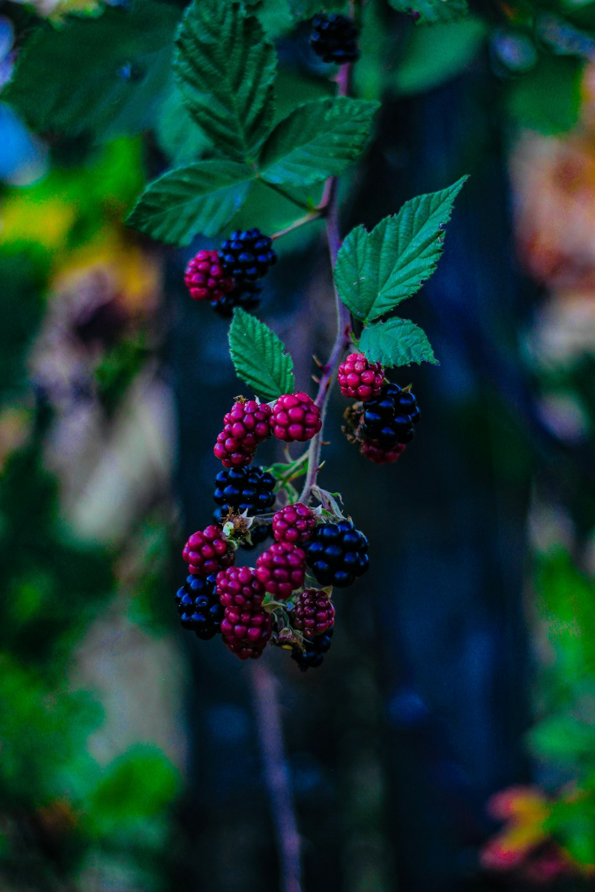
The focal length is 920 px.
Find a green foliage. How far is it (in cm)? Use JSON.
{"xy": [393, 255], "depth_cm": 24.5}
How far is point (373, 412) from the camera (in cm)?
26.2
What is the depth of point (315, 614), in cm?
25.3
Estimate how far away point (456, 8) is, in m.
0.270
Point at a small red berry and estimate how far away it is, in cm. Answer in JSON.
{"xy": [243, 433], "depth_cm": 25.6}
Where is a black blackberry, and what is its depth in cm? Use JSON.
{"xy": [244, 496], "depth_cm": 26.1}
